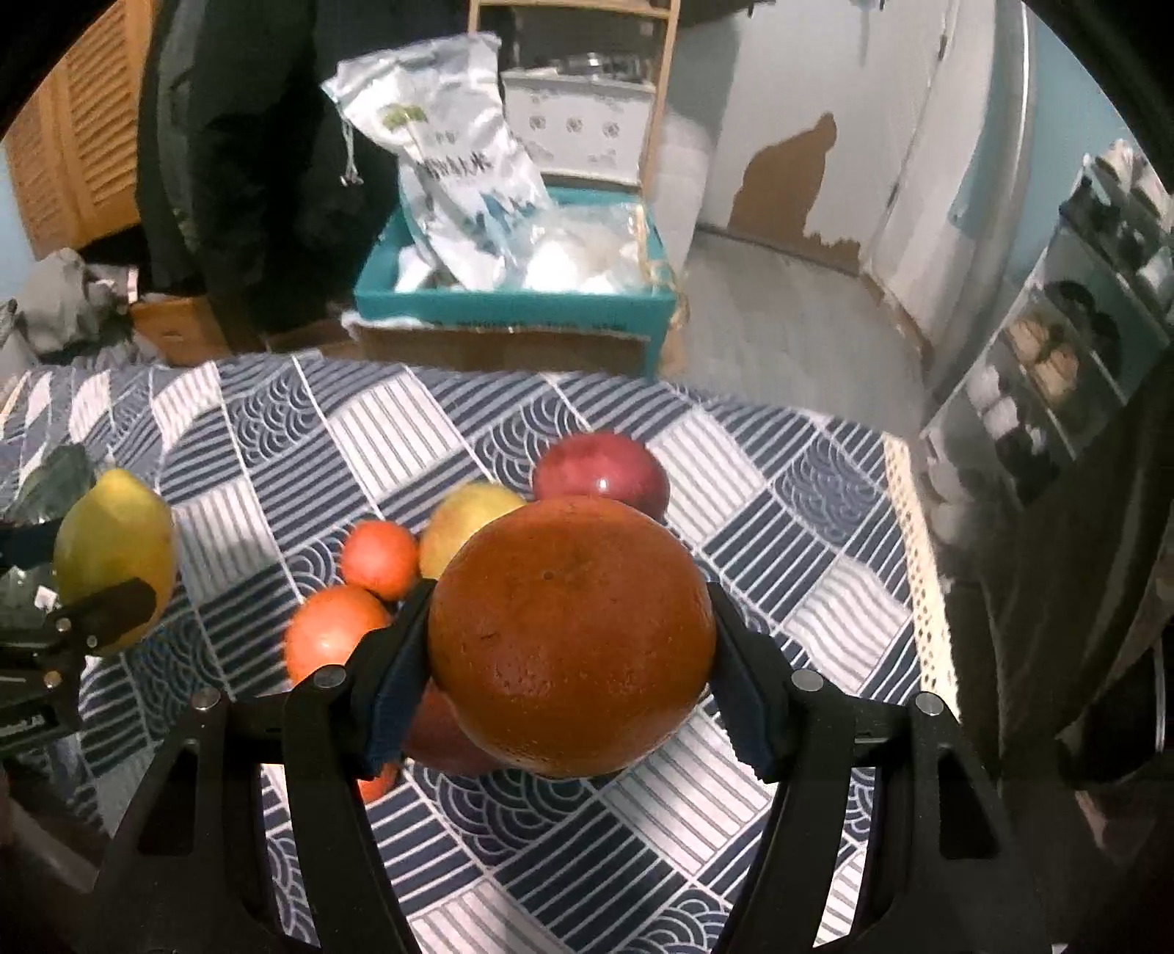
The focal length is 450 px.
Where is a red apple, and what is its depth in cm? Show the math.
Position in the image: (585, 465)
Opposite edges: (540, 459), (668, 482)
Size in the image = √((668 - 540)² + (482 - 459)²) = 130 px
True size ≈ 7.1 cm
Depth = focal length · true size / size in the image = 450 · 7.1 / 130 = 24.6 cm
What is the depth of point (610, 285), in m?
0.469
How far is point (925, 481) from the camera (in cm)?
82.9
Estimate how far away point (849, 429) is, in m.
0.312
